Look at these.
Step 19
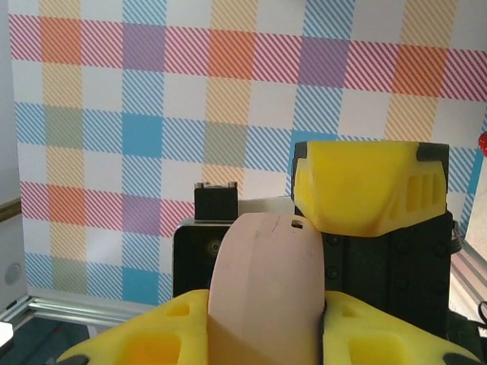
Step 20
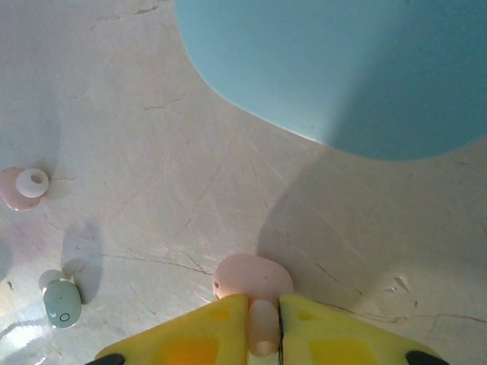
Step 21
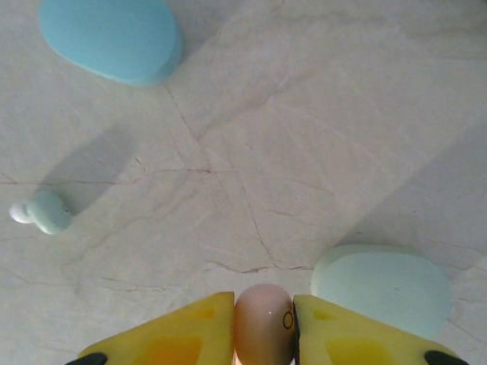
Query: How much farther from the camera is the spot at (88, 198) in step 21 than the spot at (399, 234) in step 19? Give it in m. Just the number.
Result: 0.026
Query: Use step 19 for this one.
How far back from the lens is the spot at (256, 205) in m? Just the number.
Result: 0.200
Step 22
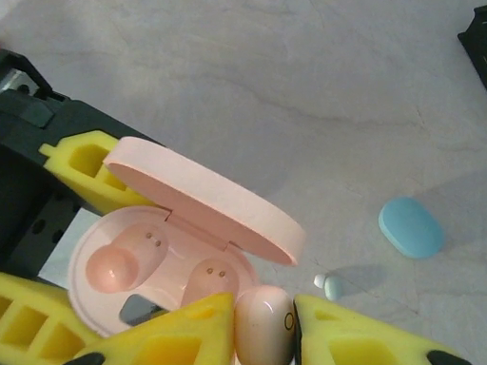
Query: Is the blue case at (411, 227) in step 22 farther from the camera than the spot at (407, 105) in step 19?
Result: No
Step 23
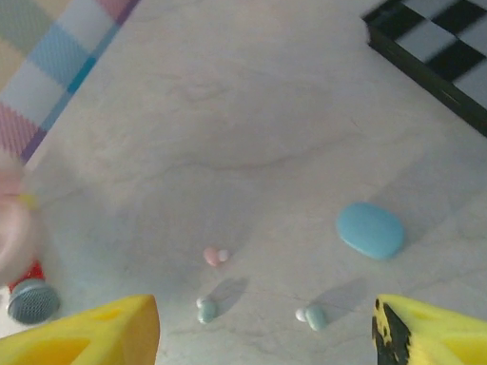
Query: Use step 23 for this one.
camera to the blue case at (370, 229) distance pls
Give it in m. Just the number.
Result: 0.319
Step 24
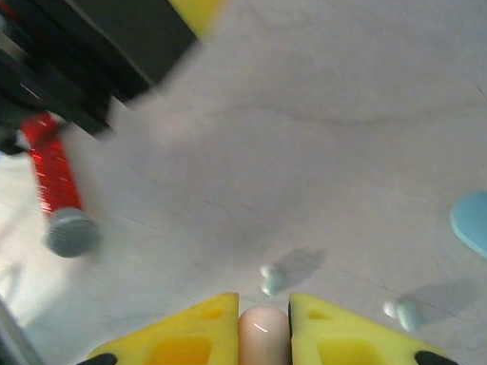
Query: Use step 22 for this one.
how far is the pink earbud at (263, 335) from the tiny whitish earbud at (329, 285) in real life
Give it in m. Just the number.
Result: 0.265
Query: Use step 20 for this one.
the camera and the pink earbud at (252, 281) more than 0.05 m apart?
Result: Yes
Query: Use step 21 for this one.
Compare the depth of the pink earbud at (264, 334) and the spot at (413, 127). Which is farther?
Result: spot at (413, 127)
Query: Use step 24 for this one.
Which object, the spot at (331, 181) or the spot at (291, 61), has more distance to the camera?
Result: spot at (291, 61)
